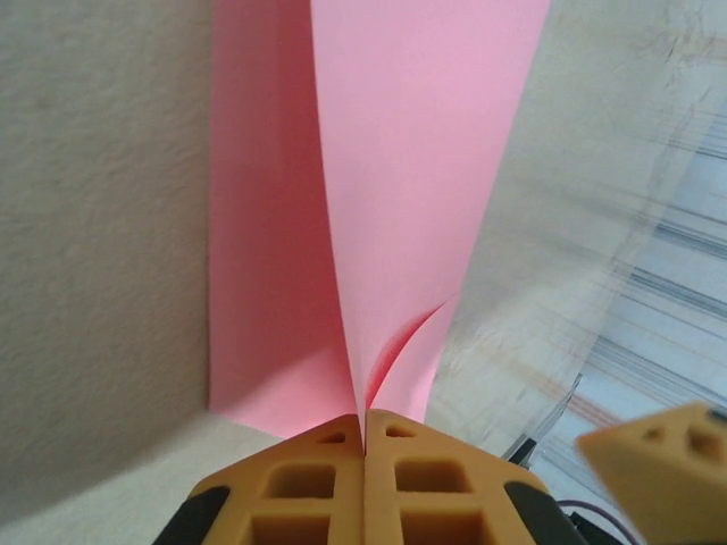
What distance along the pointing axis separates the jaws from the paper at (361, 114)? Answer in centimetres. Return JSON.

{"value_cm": 2.0}

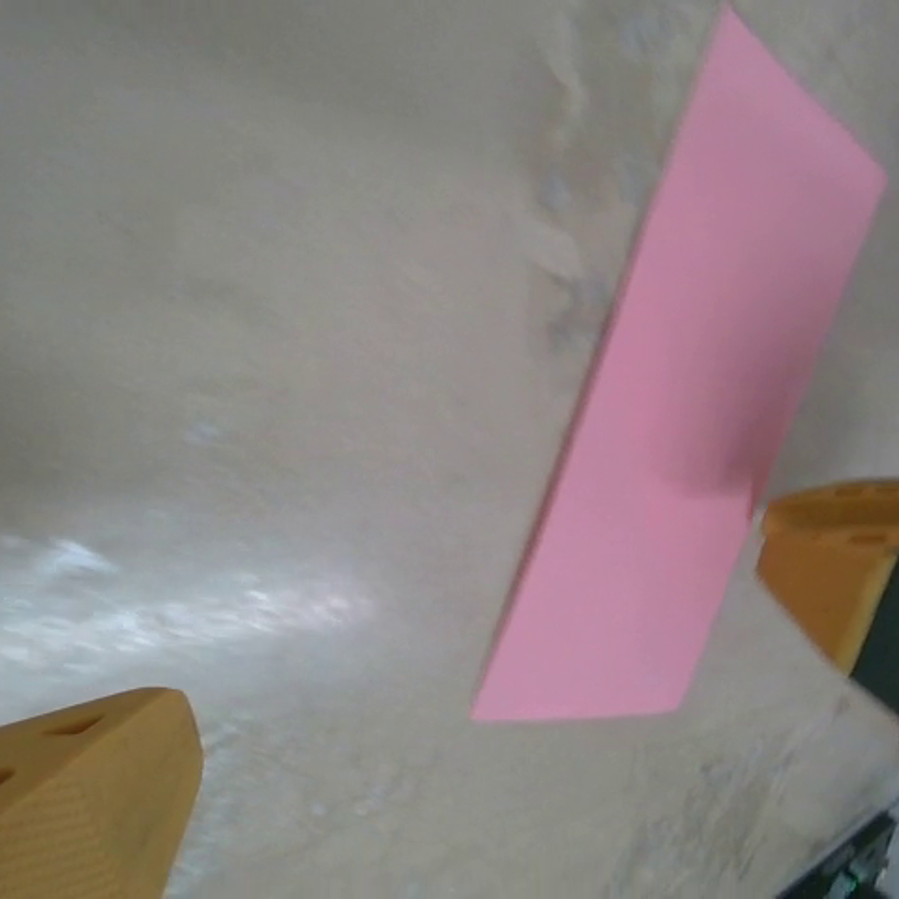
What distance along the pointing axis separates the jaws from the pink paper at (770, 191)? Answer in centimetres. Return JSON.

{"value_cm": 15.8}

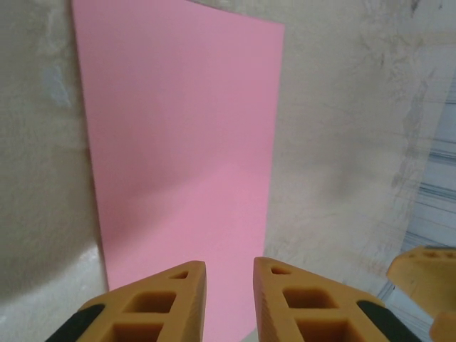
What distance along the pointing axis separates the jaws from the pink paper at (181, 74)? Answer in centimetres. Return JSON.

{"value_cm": 3.8}

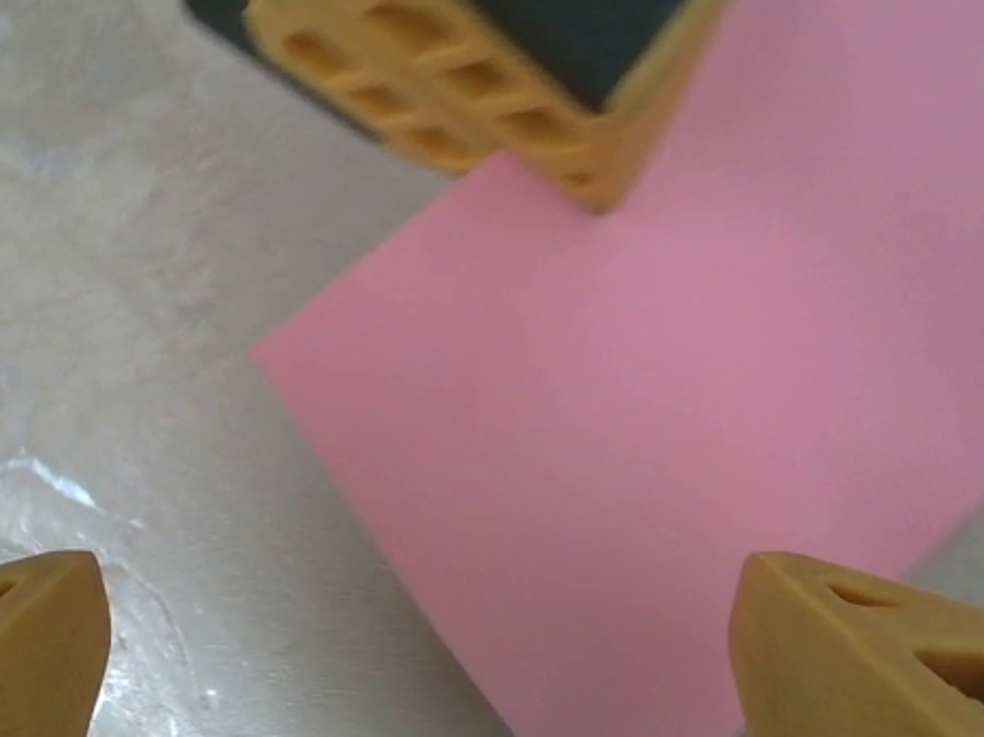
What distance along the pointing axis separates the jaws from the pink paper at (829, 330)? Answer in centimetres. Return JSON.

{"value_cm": 5.9}

